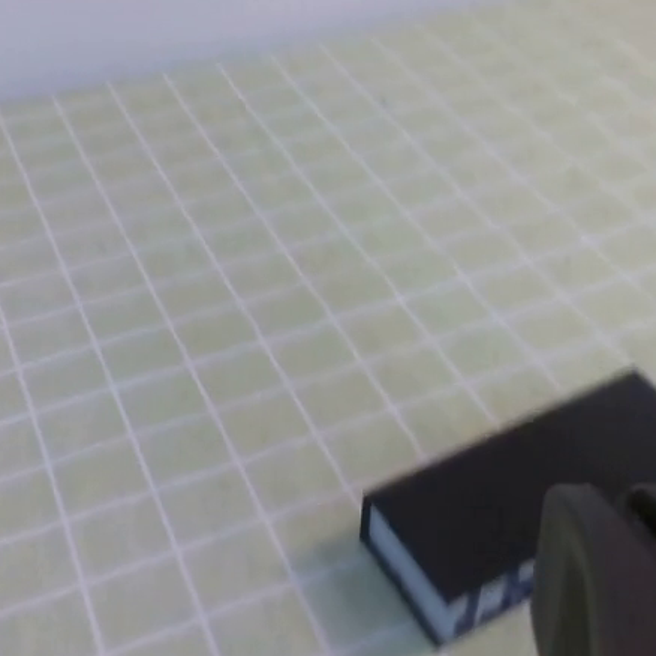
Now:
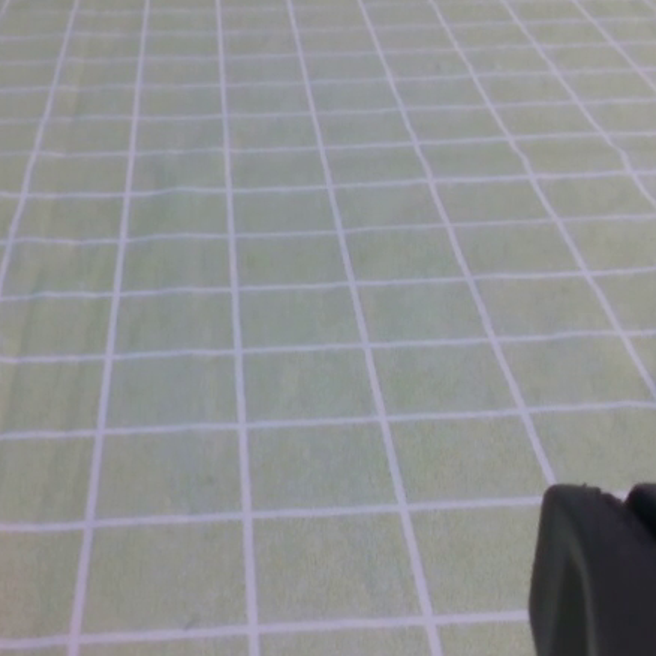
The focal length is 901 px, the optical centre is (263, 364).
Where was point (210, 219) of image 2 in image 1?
out of view
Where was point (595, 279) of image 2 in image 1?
[244, 464]
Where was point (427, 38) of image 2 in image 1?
[90, 211]
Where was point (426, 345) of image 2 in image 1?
[128, 567]
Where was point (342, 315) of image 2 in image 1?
[61, 554]
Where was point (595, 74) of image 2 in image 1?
[229, 231]
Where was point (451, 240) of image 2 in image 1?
[136, 450]
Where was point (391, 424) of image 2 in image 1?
[112, 654]
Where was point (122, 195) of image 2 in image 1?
out of view
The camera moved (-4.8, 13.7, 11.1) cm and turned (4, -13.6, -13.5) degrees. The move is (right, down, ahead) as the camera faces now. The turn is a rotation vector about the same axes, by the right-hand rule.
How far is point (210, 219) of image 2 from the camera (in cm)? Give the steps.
In image 1: out of view, so can't triangulate
Estimated depth: about 42.3 cm
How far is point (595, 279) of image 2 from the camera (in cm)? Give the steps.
In image 1: (244, 464)
Lens distortion: small
With the camera's turn undone = (244, 464) rotated by (-4, 13.6, 13.5) degrees = (428, 549)
Shift in y = 549 - 279 = 270 px
Pixels from centre = 549 - 364 = 185 px
Depth = (focal length * move down - pixels from centre * move ahead) / shift = (901 * 13.7 - 185 * 11.1) / 270 = (12343.7 - 2053.5) / 270 = 10290.2 / 270 = 38.1 cm
